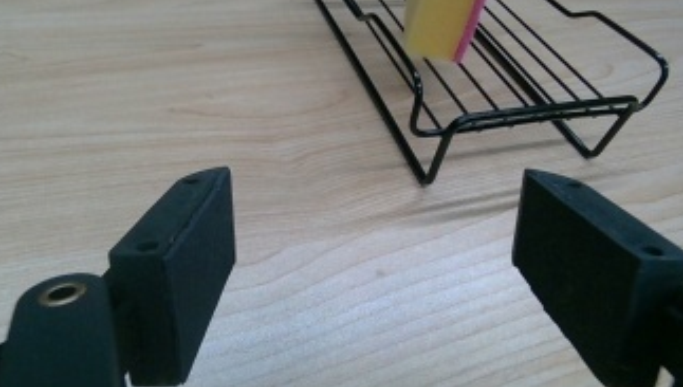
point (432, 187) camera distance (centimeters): 22.8
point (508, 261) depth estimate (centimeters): 20.6
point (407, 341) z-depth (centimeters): 17.5
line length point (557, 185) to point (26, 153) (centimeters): 21.4
